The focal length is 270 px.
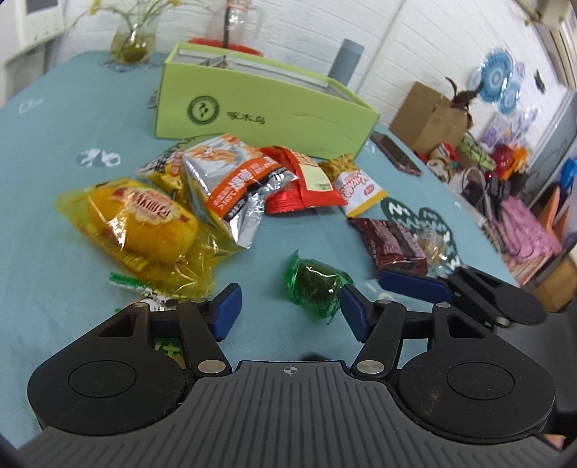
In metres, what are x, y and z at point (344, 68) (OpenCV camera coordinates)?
(0.129, -0.400, 0.595)

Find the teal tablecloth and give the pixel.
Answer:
(54,144)

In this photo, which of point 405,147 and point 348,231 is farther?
point 405,147

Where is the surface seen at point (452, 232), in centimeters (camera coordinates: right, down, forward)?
(25.5, 1.0, 38.0)

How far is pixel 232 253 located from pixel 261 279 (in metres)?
0.029

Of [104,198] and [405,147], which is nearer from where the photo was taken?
[104,198]

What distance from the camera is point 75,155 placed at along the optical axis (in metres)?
0.199

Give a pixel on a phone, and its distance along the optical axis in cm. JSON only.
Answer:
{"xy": [395, 155], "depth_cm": 50.0}

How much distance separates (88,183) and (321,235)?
0.223 m

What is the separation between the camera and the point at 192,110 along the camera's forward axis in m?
0.256

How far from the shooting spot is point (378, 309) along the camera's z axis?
10.3cm

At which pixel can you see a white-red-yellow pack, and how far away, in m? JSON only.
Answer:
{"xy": [361, 189], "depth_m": 0.300}

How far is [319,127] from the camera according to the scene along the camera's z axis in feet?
1.071

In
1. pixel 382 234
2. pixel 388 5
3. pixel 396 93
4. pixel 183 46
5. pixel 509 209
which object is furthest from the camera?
pixel 509 209

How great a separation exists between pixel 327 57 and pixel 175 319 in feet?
2.755

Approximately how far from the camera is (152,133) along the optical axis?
0.271m

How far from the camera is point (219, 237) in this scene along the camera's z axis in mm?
174

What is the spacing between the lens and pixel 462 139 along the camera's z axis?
916 mm

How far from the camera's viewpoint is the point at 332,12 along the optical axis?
592 mm

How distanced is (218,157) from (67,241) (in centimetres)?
13.4
